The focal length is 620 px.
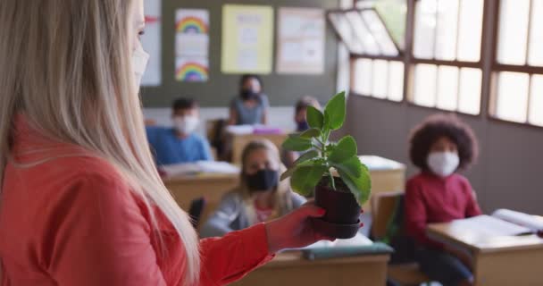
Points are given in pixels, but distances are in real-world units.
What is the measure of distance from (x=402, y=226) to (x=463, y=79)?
294 centimetres

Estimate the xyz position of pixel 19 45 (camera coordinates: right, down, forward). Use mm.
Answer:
(-336, -130, 820)

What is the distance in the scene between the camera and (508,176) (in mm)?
5461

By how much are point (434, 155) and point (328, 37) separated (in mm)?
5211

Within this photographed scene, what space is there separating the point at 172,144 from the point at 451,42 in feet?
10.4

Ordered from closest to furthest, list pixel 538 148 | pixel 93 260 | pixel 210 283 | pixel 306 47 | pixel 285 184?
1. pixel 93 260
2. pixel 210 283
3. pixel 285 184
4. pixel 538 148
5. pixel 306 47

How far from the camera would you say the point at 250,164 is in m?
3.46

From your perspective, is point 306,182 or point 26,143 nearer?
point 26,143

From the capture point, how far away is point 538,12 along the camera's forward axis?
5.11 metres

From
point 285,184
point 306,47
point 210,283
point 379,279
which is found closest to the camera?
point 210,283

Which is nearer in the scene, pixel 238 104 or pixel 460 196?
pixel 460 196

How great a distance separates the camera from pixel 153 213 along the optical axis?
83 centimetres

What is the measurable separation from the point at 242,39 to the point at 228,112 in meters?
1.00

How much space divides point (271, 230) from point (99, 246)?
52 cm

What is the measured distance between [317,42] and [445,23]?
2487 millimetres

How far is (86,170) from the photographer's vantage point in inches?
29.6

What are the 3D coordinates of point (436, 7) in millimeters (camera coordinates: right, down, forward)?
(1790, -1470, 6688)

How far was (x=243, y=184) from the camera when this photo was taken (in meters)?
3.42

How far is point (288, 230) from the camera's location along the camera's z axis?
3.92 feet

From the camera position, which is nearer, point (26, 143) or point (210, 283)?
point (26, 143)

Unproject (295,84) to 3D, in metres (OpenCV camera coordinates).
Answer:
(0.33, -0.82, 8.66)

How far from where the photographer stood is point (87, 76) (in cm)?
82

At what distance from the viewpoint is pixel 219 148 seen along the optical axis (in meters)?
7.11
